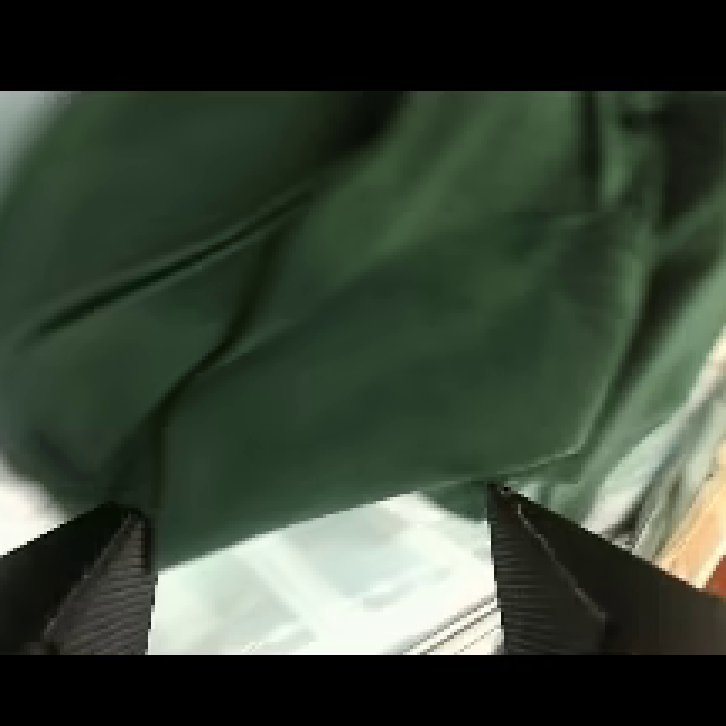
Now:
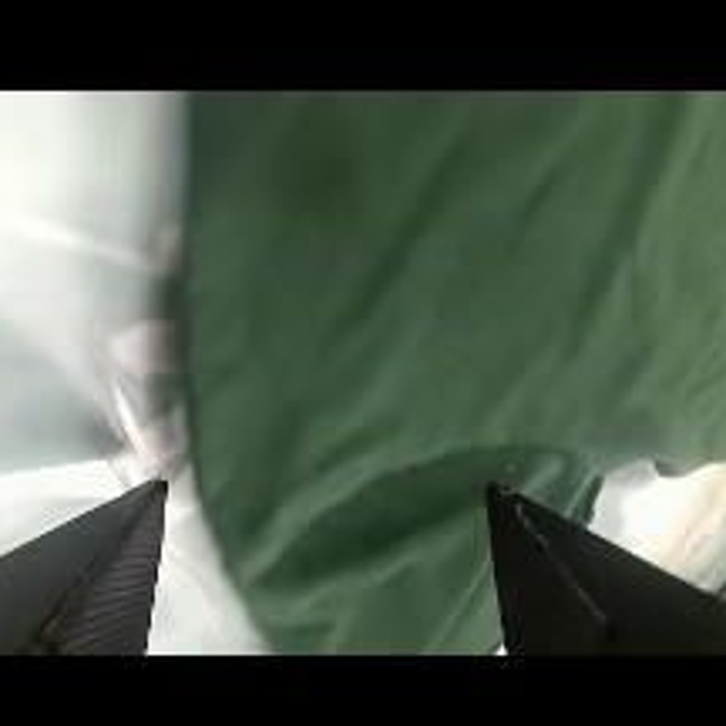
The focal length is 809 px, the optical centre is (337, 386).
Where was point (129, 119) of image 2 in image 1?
out of view
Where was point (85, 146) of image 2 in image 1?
out of view
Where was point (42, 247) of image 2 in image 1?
out of view
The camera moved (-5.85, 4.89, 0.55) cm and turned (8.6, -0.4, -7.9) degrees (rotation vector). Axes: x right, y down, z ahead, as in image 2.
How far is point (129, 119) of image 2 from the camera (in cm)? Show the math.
Match in image 1: out of view, so can't triangulate
Estimated depth ≈ 13.5 cm
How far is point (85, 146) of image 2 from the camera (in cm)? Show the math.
Match in image 1: out of view, so can't triangulate
Estimated depth ≈ 13.2 cm
